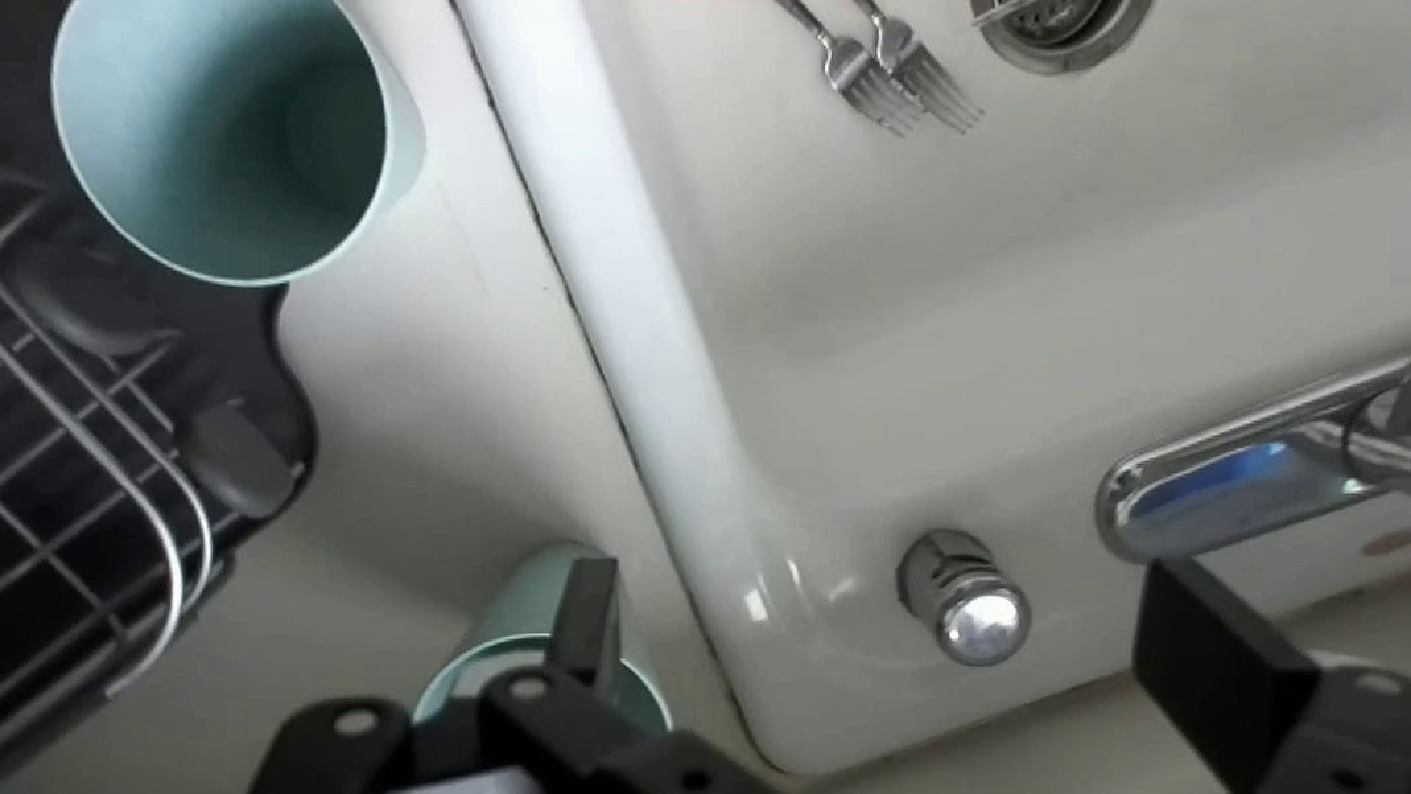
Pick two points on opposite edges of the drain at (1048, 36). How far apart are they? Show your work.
True size ≈ 8.7 cm
Opposite edges: (986, 36), (1131, 36)
Size in the image = 1131 - 986 = 145 px
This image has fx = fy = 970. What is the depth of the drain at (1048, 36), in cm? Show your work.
Distance = focal length · true size / size in the image = 970 · 8.7 / 145 = 58.2 cm
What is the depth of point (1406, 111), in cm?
59.1
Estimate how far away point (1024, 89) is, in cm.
57.8
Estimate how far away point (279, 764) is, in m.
0.101
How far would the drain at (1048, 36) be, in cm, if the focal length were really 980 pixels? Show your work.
Distance = focal length · true size / size in the image = 980 · 8.7 / 145 = 58.8 cm
